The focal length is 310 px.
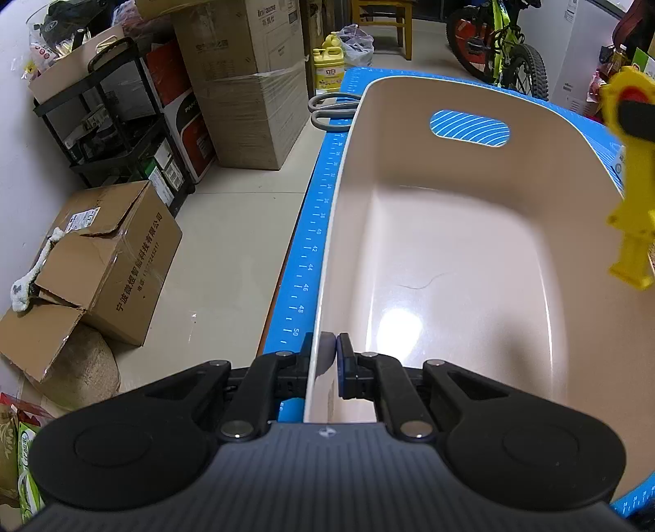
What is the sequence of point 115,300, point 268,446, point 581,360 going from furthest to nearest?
point 115,300, point 581,360, point 268,446

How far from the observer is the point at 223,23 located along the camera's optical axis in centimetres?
56.8

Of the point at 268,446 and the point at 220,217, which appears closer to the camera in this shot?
the point at 268,446

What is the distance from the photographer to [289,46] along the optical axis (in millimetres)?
803

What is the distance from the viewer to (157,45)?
2.004 feet

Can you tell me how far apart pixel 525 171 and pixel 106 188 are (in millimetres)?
991

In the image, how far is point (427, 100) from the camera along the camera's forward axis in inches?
9.11

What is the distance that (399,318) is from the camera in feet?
0.750

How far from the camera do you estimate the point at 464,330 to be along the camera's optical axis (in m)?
0.220

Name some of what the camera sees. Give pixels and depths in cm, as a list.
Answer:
- blue mat (310,229): 27.6 cm
- beige plastic bin (450,253): 25.9 cm
- bicycle (499,45): 78.4 cm

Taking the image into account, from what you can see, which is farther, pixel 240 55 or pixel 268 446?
pixel 240 55

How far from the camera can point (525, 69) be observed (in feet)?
2.122

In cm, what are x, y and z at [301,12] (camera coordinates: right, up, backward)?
(-10.5, 95.9, -84.5)

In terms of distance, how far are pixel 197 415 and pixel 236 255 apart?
0.814 meters

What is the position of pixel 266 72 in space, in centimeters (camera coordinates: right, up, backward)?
(-17.9, 56.2, -73.3)

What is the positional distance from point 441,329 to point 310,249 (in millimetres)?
128

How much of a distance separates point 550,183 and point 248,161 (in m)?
0.964

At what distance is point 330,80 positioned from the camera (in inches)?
48.22
